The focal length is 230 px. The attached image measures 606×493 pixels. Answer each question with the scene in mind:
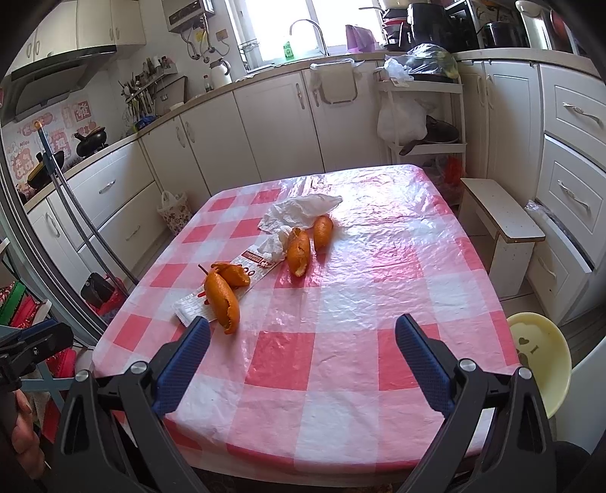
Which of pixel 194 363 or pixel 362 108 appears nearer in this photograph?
pixel 194 363

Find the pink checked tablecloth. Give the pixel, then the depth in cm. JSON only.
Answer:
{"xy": [341, 341], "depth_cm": 18.9}

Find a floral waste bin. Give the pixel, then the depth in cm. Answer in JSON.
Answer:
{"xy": [174, 212], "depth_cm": 126.7}

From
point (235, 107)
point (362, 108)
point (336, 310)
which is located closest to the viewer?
point (336, 310)

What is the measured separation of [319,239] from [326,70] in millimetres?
891

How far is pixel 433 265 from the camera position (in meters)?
0.23

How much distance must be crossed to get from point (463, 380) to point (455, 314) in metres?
0.14

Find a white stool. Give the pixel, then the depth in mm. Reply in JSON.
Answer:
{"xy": [500, 223], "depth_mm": 471}

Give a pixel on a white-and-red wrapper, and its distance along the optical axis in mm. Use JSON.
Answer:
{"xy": [193, 305], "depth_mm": 260}

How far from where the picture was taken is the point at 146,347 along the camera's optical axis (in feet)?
0.72

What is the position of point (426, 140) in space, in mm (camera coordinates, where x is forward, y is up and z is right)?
(800, 478, 521)

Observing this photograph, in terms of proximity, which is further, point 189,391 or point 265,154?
point 265,154

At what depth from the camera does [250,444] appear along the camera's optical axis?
0.416 feet

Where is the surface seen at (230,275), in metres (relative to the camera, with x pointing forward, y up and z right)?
(0.266, -0.025, -0.086)

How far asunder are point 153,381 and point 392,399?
5.98 inches

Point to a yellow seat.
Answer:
(541, 356)

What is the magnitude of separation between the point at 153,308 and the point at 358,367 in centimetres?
27.5

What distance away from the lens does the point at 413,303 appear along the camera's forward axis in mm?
198

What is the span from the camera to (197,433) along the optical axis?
0.445 feet

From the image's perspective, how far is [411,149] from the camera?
78.4cm

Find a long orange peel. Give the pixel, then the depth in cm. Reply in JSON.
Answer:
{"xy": [223, 299], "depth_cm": 22.6}

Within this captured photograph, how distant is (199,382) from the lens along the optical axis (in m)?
0.18

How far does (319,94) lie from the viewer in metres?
0.94
